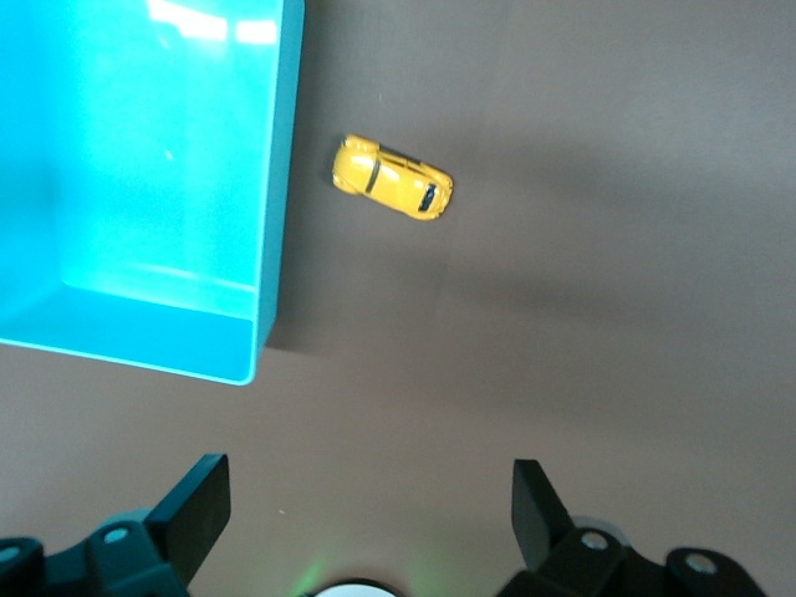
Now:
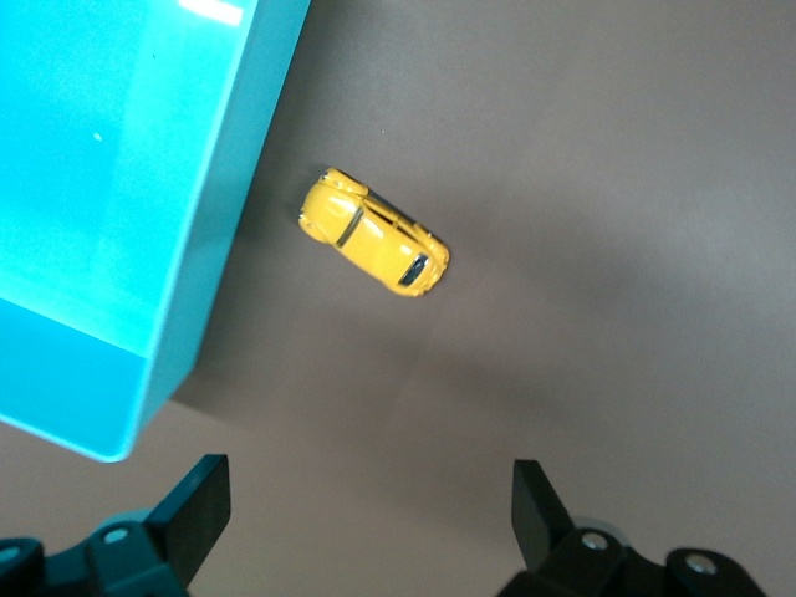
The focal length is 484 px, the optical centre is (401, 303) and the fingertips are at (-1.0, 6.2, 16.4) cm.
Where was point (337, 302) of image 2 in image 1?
[375, 238]
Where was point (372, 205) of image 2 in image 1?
[385, 155]
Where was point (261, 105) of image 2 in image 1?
[289, 100]
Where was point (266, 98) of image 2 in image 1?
[290, 94]
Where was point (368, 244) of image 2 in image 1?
[389, 186]
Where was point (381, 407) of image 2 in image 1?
[425, 316]
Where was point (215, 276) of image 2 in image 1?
[279, 242]
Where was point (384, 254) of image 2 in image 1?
[402, 191]
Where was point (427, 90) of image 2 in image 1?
[406, 56]
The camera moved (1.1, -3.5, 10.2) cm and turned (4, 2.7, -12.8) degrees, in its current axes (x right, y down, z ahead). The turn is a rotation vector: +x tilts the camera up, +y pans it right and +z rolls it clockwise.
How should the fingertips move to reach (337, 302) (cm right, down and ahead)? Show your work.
Match in image 1: (375, 238)
Lens distortion: small
With the camera's turn undone = (375, 238) rotated by (-4, -2.7, 12.8) degrees = (364, 265)
Disparity in y = 265 - 302 = -37 px
Pixels from centre = 265 - 303 = -38 px
Depth = (focal length * move down - pixels from centre * move ahead) / disparity = (484 * (-3.5) - (-38) * 10.2) / (-37) = (-1694 - (-387.6)) / (-37) = -1306.4 / (-37) = 35.3 cm
Right of the camera = (x - centre x) * depth / focal length = (337 - 401) * 35.3 / 484 = -4.7 cm
Down from the camera = (y - centre y) * depth / focal length = (302 - 303) * 35.3 / 484 = -0.1 cm
Offset = (right, down, depth) - fingertips = (-4.7, -0.1, 35.3) - (-1.0, 6.2, 16.4) = (-3.7, -6.3, 18.9) cm
Between the fingers? no
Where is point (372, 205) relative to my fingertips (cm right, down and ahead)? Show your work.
Match in image 1: (385, 155)
Lens distortion: small
With the camera's turn undone = (385, 155) rotated by (-4, -2.7, 12.8) degrees = (392, 188)
Disparity in x = 392 - 372 = 20 px
Pixels from centre = 392 - 401 = -9 px
Depth = (focal length * move right - pixels from centre * move ahead) / disparity = (484 * 1.1 - (-9) * 10.2) / 20 = (532.4 - (-91.8)) / 20 = 624.2 / 20 = 31.2 cm
Right of the camera = (x - centre x) * depth / focal length = (372 - 401) * 31.2 / 484 = -1.9 cm
Down from the camera = (y - centre y) * depth / focal length = (205 - 303) * 31.2 / 484 = -6.3 cm
Offset = (right, down, depth) - fingertips = (-1.9, -6.3, 31.2) - (-1.0, 6.2, 16.4) = (-0.9, -12.5, 14.8) cm
Between the fingers? no
